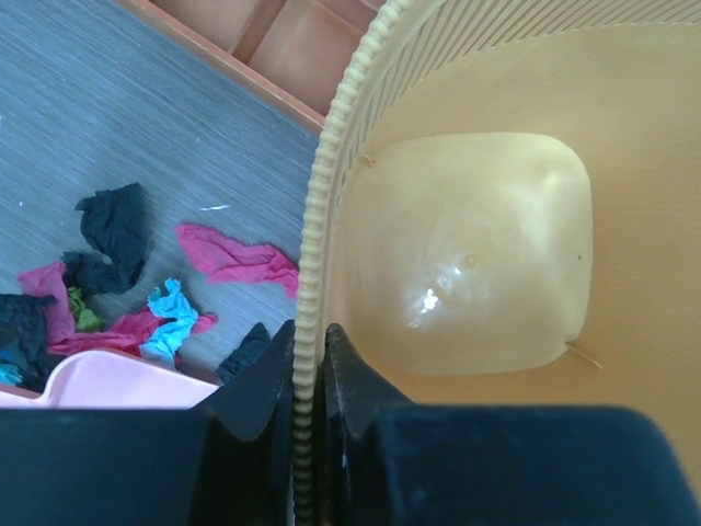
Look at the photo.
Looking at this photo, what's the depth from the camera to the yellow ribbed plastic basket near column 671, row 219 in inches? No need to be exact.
9 inches, roughly.
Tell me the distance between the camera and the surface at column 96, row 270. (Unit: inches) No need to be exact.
It's roughly 15 inches from the lens.
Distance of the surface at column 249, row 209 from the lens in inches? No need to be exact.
I'd estimate 15 inches.
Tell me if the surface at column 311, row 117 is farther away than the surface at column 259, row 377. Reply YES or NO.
YES
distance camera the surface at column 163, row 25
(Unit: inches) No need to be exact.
Roughly 13 inches from the viewpoint.
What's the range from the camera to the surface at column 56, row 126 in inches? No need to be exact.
Estimated at 14 inches.
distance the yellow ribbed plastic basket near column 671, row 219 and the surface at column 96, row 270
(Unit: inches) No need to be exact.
It's about 15 inches.
